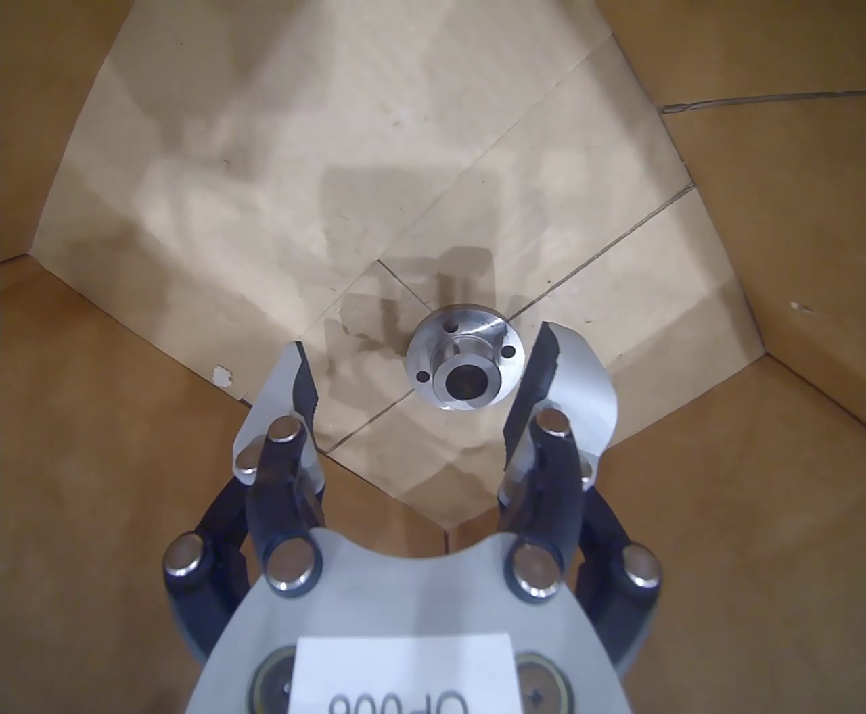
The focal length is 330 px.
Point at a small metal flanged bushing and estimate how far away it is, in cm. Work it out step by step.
Pixel: (464, 358)
Edge pixels: (465, 304), (465, 410)
Span in pixels = 410 - 304 = 106 px
True span ≈ 4.7 cm
Distance from the camera = focal length * true span / span in pixels = 330 * 4.7 / 106 = 14.6 cm
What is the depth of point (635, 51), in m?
0.088
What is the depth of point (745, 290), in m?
0.137
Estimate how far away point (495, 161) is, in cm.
11.5
